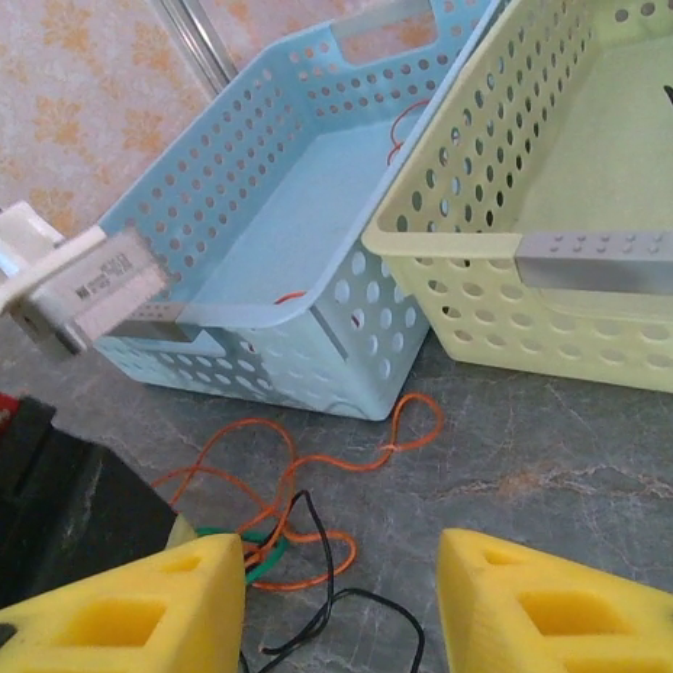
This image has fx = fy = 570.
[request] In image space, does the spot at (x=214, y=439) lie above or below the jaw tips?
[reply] Above
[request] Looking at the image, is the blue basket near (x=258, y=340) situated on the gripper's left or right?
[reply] Left
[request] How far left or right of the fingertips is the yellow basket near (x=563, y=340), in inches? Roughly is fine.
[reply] 3 in to the right
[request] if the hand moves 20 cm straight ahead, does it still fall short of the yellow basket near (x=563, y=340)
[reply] No
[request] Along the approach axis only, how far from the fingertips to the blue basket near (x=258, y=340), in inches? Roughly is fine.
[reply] 5 in
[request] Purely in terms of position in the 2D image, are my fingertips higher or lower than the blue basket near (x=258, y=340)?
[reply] Lower
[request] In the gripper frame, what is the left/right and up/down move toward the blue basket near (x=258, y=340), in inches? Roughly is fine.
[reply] 1 in to the left / 1 in down
